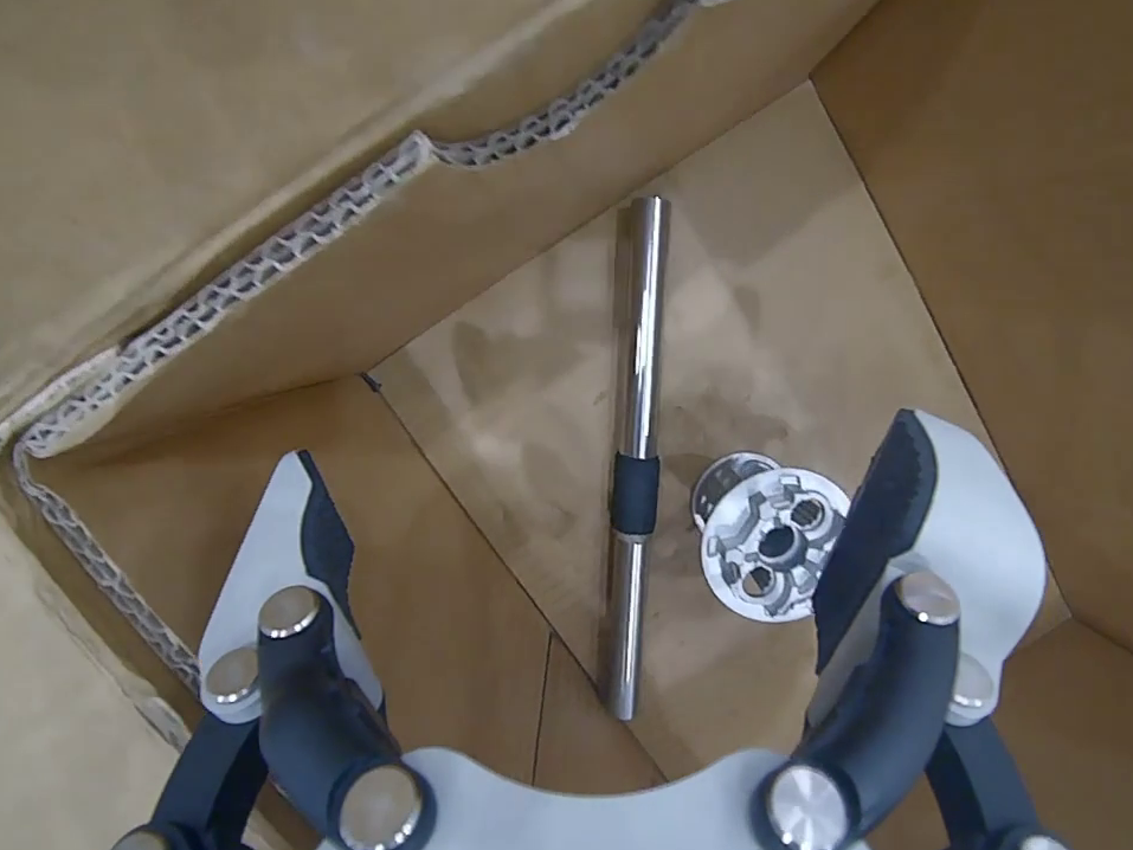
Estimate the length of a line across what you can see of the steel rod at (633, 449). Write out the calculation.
True size ≈ 25.0 cm
Opposite edges: (622, 721), (645, 196)
Size in the image = √((645 - 622)² + (721 - 196)²) = 526 px
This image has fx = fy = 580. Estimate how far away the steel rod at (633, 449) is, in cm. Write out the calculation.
Distance = focal length × true size / size in the image = 580 × 25.0 / 526 = 27.6 cm
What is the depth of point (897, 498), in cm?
9.0
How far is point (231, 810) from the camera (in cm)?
7.6
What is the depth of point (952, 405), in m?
0.30
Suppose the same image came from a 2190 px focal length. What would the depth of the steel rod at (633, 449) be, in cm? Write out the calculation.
Distance = focal length × true size / size in the image = 2190 × 25.0 / 526 = 104.1 cm
